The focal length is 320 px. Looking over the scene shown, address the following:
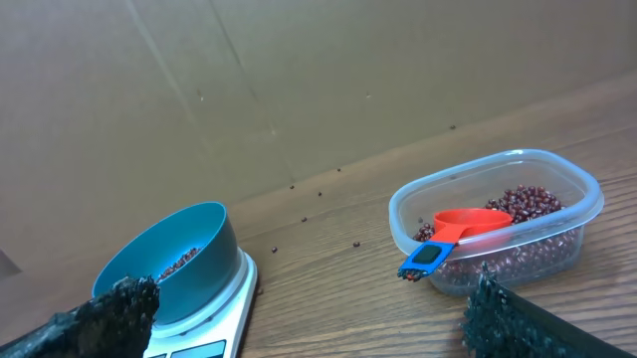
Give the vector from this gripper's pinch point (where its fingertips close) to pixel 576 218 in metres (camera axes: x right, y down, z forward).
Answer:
(0.184, -0.006, 0.130)

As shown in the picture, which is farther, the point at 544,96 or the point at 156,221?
the point at 156,221

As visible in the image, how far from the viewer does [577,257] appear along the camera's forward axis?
0.270 metres

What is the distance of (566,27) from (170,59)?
2.163 ft

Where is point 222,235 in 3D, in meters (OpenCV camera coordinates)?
(-0.104, 0.064, 0.358)

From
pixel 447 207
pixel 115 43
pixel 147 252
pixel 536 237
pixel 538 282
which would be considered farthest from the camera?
pixel 115 43

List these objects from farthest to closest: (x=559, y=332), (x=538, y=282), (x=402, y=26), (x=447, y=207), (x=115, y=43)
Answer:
(x=115, y=43) → (x=402, y=26) → (x=447, y=207) → (x=538, y=282) → (x=559, y=332)

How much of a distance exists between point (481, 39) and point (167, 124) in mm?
584

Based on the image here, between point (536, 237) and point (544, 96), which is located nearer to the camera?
point (536, 237)

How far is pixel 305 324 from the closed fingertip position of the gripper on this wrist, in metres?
0.263

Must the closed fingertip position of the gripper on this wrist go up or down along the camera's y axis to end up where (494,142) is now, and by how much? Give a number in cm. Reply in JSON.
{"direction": "up", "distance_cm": 8.9}

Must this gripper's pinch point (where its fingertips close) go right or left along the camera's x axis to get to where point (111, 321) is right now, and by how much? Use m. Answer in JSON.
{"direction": "left", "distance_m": 0.047}

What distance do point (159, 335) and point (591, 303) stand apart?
1.320 ft

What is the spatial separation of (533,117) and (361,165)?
287 millimetres

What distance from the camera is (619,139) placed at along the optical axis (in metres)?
0.385

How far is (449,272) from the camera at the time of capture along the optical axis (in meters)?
0.263

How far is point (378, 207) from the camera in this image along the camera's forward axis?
46.2cm

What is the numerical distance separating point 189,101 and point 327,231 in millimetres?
370

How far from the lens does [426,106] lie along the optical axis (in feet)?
1.892

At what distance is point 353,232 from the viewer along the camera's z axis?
1.422ft

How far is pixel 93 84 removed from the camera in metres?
0.609

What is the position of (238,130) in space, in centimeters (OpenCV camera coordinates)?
(-15.0, -9.1, 62.7)

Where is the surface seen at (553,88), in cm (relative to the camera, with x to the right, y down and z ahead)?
(40.4, -15.2, 54.2)

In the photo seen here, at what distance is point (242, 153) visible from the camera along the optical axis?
2.125 ft

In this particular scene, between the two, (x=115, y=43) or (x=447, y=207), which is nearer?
(x=447, y=207)

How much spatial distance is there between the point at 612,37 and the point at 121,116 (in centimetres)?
86.3

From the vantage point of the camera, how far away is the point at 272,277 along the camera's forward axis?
0.418 meters
